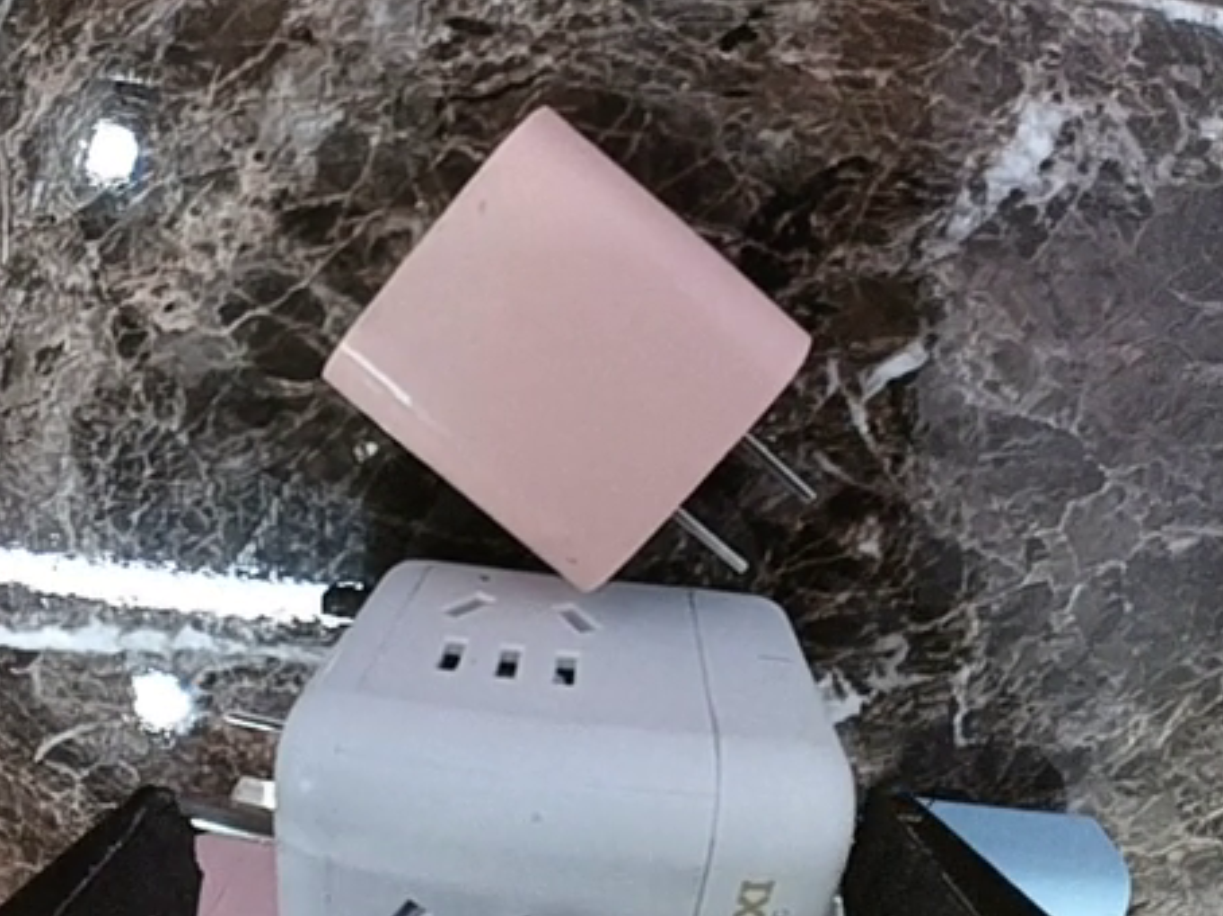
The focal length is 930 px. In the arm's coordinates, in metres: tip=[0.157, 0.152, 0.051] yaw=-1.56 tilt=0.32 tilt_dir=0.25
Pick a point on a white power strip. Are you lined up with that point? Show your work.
White power strip: at (567, 809)
Spot straight below the gripper: (524, 848)
Gap right in the image ≈ 0.004 m
Gap up in the image ≈ 0.013 m
Image right, in the arm's axes = (cos(yaw), sin(yaw)) = (cos(-1.56), sin(-1.56)) = (0.011, -1.000)
Image up, in the arm's axes = (-sin(yaw), cos(yaw)) = (1.000, 0.011)
Move = gap right × image right + gap up × image up = 0.004 × (0.011, -1.000) + 0.013 × (1.000, 0.011) = (0.013, -0.004) m
Target = tip + move = (0.157, 0.152) + (0.013, -0.004) = (0.170, 0.148) m
Distance to move = √(0.013² + (-0.004)²) = 0.014 m
Lined up (within 0.02 m)? 0.014 < 0.02, so yes
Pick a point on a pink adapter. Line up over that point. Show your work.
Pink adapter: at (561, 351)
Spot straight below the gripper: (524, 848)
Gap right in the image ≈ 0.003 m
Gap up in the image ≈ 0.053 m
Image right, in the arm's axes = (cos(yaw), sin(yaw)) = (cos(-1.56), sin(-1.56)) = (0.011, -1.000)
Image up, in the arm's axes = (-sin(yaw), cos(yaw)) = (1.000, 0.011)
Move = gap right × image right + gap up × image up = 0.003 × (0.011, -1.000) + 0.053 × (1.000, 0.011) = (0.053, -0.002) m
Target = tip + move = (0.157, 0.152) + (0.053, -0.002) = (0.210, 0.150) m
Distance to move = √(0.053² + (-0.002)²) = 0.053 m
Already lined up (within 0.02 m)? 0.053 ≥ 0.02, so no
